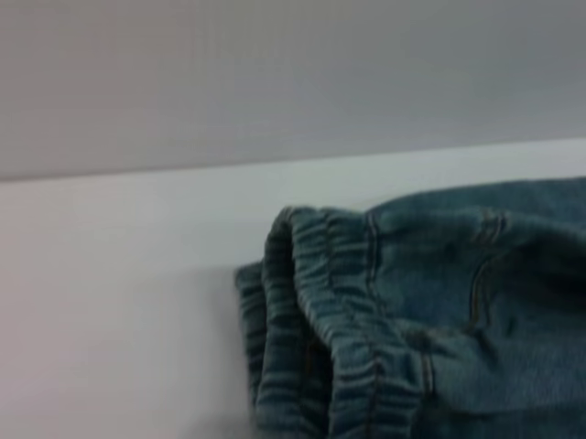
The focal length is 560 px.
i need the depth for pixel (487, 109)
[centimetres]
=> Somewhere near 41.4 cm.
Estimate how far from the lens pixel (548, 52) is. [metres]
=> That's 0.383 m.
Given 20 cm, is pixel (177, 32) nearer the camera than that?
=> no
